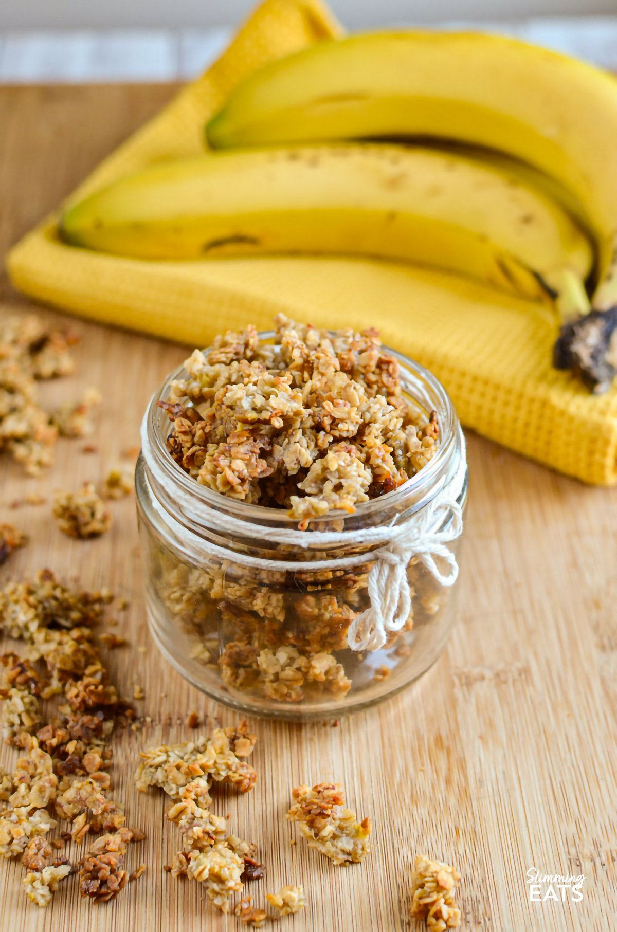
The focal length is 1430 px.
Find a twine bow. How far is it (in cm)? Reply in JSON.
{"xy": [395, 574], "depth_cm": 34.9}
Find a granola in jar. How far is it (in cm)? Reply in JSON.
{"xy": [307, 486], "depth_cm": 34.3}
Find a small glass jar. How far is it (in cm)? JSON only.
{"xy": [300, 583], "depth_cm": 35.0}
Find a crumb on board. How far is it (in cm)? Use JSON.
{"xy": [330, 823], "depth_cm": 35.8}
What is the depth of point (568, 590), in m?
0.42
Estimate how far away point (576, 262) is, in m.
0.47
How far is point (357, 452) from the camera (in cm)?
35.0
